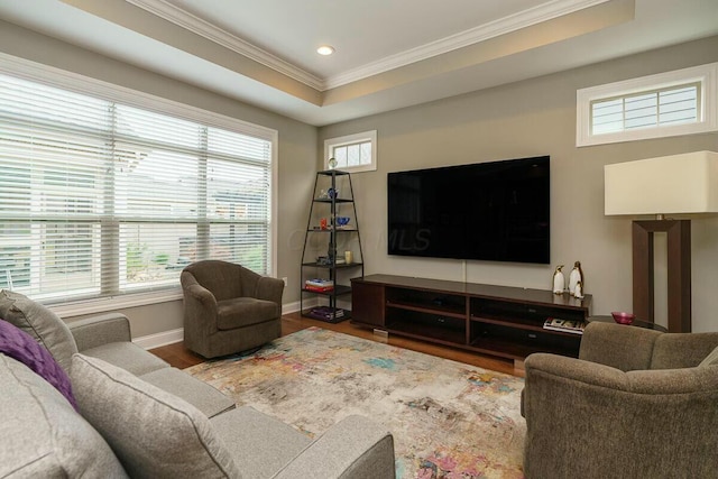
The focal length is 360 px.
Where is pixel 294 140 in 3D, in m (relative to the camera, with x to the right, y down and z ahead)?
(-0.87, -1.33, 4.81)

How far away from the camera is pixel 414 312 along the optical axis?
4.12m

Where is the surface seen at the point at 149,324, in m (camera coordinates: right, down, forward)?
(-2.02, 0.82, 3.43)

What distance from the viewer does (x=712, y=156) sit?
6.98 feet

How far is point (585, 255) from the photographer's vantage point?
126 inches

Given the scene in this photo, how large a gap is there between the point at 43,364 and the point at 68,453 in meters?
0.68

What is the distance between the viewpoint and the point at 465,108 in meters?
3.85

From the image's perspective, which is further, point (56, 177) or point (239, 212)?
point (239, 212)

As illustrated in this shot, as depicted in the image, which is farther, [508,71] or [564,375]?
[508,71]

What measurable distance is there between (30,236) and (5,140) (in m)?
0.71

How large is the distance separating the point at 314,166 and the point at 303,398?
11.3 ft

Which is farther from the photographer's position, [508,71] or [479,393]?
[508,71]

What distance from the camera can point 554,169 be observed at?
3.35 meters

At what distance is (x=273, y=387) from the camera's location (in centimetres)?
258

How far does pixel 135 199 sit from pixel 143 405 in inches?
123

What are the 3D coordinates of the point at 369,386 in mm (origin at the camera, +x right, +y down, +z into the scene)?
(78, 1081, 2623)

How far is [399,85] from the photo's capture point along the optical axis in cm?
361

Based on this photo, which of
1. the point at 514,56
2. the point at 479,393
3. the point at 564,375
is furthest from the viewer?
the point at 514,56

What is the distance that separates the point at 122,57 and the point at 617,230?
14.8 ft

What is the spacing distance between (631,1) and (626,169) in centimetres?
119

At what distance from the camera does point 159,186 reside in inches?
136

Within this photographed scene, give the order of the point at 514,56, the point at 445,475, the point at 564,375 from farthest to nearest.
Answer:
1. the point at 514,56
2. the point at 445,475
3. the point at 564,375

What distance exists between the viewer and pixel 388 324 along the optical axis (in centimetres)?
384
